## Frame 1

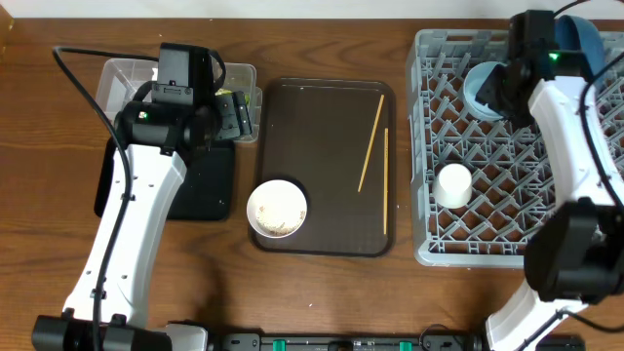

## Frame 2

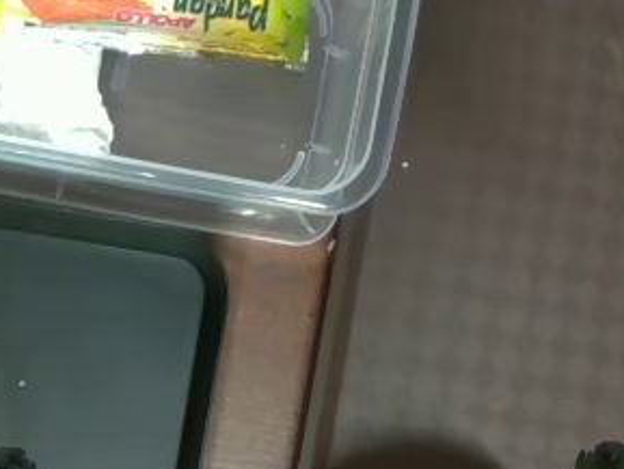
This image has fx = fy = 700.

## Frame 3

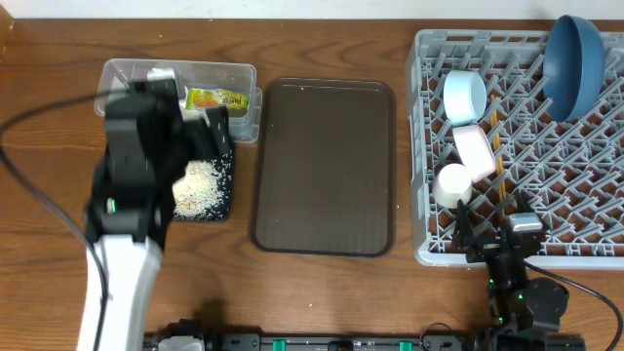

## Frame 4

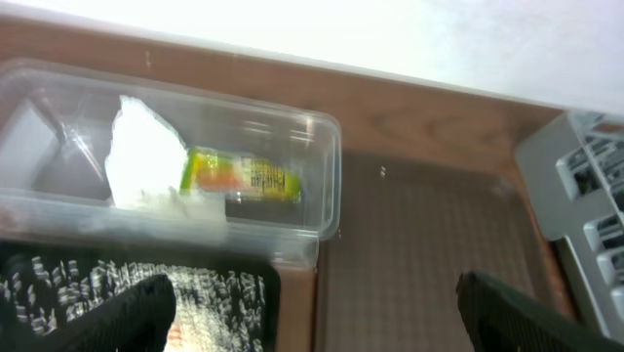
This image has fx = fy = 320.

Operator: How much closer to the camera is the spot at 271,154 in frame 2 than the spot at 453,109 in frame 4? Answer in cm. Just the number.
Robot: 24.0
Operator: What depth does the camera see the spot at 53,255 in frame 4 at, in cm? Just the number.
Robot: 31.4
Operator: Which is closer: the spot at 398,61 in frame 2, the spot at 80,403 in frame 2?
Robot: spot at 398,61 in frame 2
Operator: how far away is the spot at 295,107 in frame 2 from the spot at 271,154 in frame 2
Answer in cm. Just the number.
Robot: 2.5
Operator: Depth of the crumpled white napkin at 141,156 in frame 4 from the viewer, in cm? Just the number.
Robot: 34.3
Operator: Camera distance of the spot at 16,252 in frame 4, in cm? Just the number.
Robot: 30.9
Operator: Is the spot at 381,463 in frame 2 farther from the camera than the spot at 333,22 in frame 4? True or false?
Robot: False
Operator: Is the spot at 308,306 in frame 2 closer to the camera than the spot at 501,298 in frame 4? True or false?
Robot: False
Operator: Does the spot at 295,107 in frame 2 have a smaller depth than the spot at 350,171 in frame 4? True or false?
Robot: True
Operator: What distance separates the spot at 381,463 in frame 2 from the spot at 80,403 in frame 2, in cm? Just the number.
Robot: 13.3
